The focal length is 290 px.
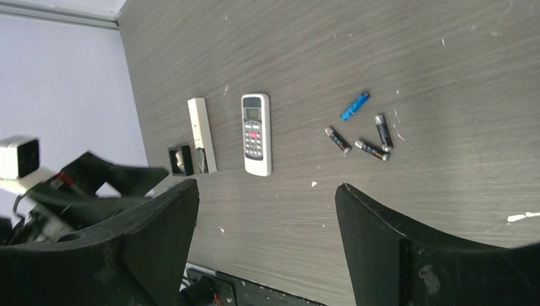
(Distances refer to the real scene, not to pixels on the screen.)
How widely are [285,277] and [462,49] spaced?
418 millimetres

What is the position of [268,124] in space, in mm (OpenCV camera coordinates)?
(-3, -45, 456)

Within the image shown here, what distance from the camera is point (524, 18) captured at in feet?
0.770

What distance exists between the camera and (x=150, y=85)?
2.434 ft

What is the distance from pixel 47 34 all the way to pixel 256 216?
76.9 cm

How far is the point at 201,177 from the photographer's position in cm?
63.7

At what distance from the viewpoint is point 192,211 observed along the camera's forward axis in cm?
13.6

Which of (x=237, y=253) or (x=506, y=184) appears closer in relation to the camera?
(x=506, y=184)

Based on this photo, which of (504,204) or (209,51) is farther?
(209,51)

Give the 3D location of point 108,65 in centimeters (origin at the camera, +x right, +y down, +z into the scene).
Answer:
(-49.5, -26.9, 87.0)

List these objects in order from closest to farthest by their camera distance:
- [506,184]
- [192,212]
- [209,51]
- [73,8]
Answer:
[192,212], [506,184], [209,51], [73,8]

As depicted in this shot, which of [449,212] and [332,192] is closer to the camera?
[449,212]

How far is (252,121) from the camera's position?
46.5 centimetres

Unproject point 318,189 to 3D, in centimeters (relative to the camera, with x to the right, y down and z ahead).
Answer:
(7.1, 5.4, 41.4)

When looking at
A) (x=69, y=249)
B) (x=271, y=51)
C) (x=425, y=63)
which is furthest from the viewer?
(x=271, y=51)

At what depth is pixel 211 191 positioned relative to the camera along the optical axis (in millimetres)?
616

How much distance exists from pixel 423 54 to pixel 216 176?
0.435m

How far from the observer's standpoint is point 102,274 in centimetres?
6.5

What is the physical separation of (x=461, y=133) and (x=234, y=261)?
0.482 metres

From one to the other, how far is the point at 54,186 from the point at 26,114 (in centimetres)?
54.3

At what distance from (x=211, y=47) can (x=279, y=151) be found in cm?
24.7

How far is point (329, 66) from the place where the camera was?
37.0 centimetres

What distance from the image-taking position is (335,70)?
365 millimetres
